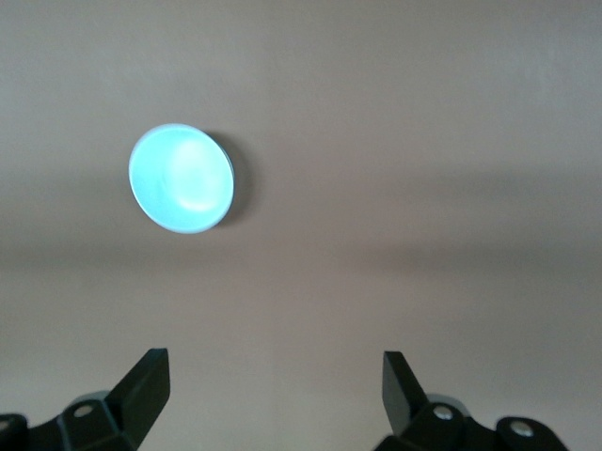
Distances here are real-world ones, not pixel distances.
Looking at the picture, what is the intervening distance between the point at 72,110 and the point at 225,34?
21.2 centimetres

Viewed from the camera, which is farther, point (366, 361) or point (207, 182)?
point (366, 361)

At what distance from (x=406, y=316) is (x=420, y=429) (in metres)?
0.402

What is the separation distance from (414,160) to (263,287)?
0.250 meters

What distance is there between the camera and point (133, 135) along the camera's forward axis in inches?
17.48

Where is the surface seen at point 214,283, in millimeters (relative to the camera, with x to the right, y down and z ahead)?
(-120, 76, 493)

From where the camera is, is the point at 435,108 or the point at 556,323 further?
the point at 556,323

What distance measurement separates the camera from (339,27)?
1.275 ft

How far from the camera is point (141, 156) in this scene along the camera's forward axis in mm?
414

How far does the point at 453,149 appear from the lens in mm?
414

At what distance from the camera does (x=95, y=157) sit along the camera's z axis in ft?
1.498

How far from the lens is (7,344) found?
0.557 m

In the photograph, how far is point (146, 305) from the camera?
0.514 metres

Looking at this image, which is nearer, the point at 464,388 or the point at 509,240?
the point at 509,240

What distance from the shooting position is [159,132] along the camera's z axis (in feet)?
1.336

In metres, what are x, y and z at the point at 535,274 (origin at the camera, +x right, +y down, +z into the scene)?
(0.288, 0.060, 0.448)

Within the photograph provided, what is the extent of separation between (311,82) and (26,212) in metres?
0.418

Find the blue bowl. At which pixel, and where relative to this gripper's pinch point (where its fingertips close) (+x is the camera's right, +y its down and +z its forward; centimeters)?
(181, 179), offset (-14.0, -11.8, 28.5)
